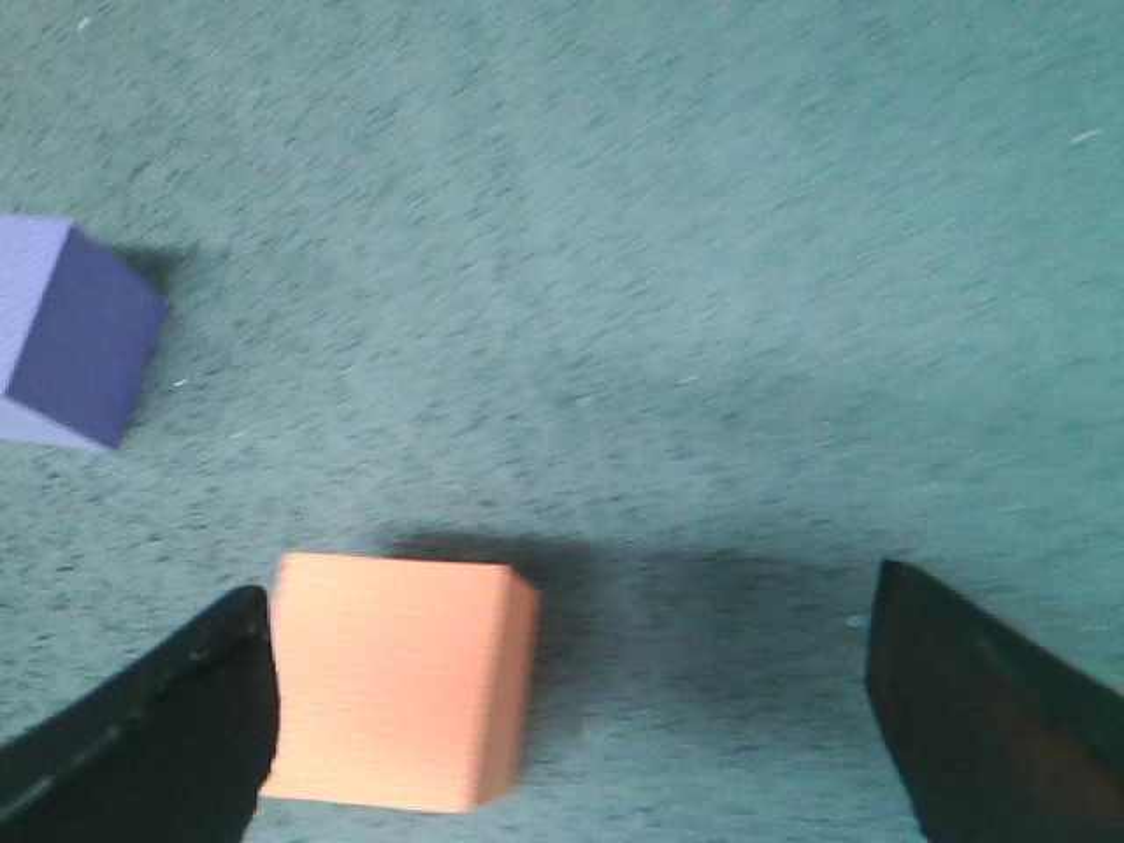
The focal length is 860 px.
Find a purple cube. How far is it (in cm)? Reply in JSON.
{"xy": [79, 317], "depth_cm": 28.2}
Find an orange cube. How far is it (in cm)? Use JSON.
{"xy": [404, 657], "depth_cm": 21.9}
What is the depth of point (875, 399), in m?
0.293
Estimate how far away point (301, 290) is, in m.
0.330
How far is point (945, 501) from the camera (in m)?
0.279
